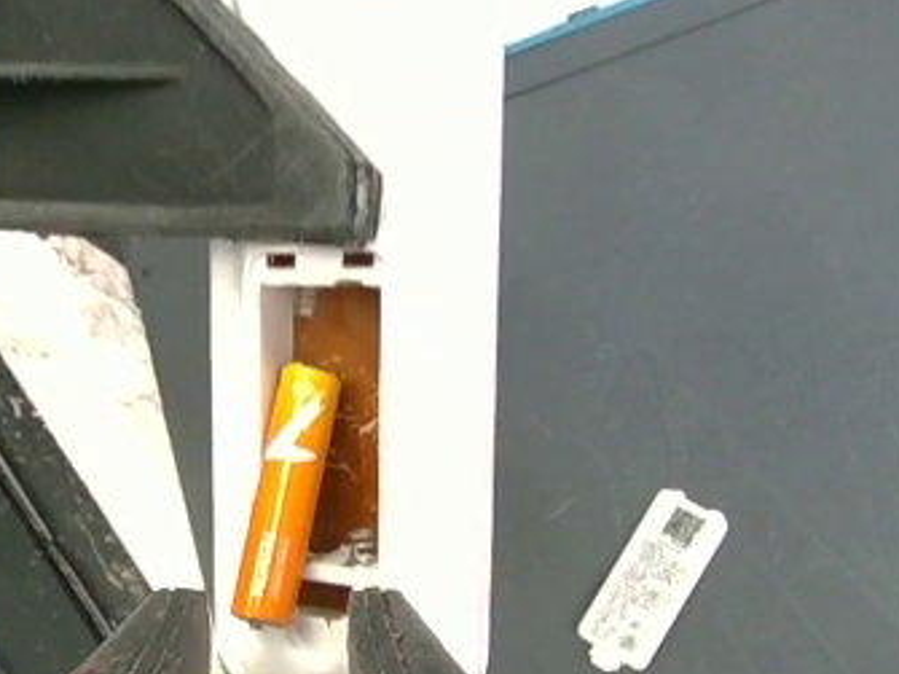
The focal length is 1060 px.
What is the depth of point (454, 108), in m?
0.16
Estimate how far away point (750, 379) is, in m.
0.34
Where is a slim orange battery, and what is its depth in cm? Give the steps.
Position in the image: (304, 406)
Endpoints: (262, 621), (312, 368)
Size in pixels = √((312 − 262)² + (621 − 368)²) = 258 px
True size ≈ 4.2 cm
Depth = focal length × true size ÷ size in pixels = 1060 × 4.2 ÷ 258 = 17.3 cm
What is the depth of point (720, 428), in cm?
34.1
